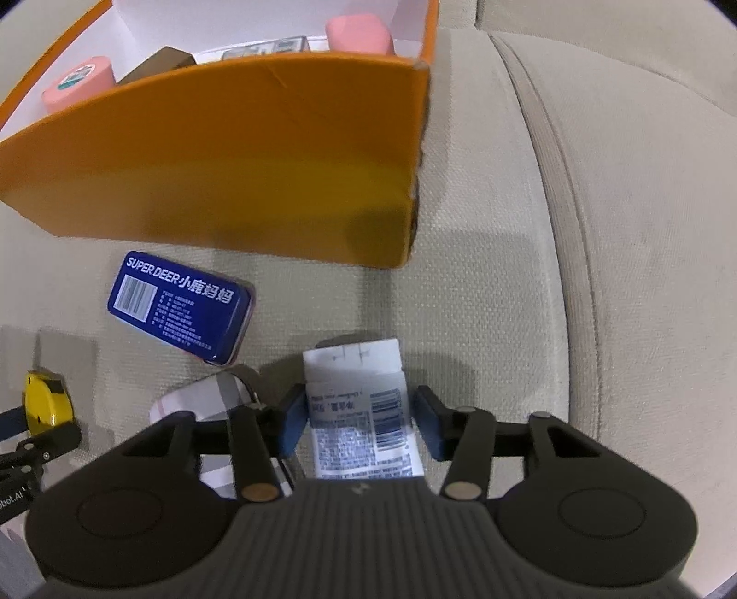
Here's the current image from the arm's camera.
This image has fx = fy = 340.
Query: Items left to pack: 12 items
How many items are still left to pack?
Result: 12 items
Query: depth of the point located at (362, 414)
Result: The point located at (362, 414) sits about 12.3 centimeters away.
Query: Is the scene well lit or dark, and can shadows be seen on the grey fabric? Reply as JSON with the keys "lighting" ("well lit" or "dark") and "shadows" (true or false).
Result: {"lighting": "well lit", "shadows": true}
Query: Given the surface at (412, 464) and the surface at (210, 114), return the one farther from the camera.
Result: My answer is the surface at (412, 464).
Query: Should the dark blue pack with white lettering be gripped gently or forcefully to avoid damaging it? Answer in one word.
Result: Gently
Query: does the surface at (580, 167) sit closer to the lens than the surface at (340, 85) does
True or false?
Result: False
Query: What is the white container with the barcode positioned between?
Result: The gripper's two fingers
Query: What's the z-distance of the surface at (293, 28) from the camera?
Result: Approximately 21.3 centimeters.
